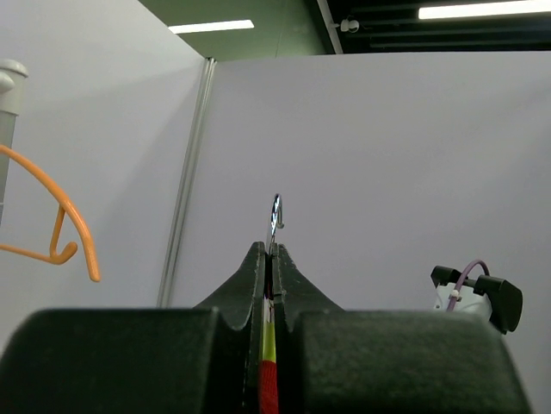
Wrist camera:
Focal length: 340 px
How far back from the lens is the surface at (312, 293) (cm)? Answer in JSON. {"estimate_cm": 9.1}
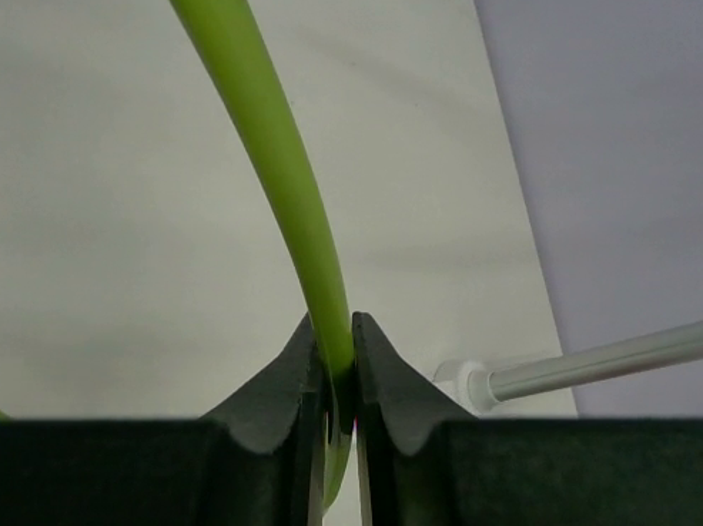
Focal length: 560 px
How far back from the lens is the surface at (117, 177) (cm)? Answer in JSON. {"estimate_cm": 33.1}
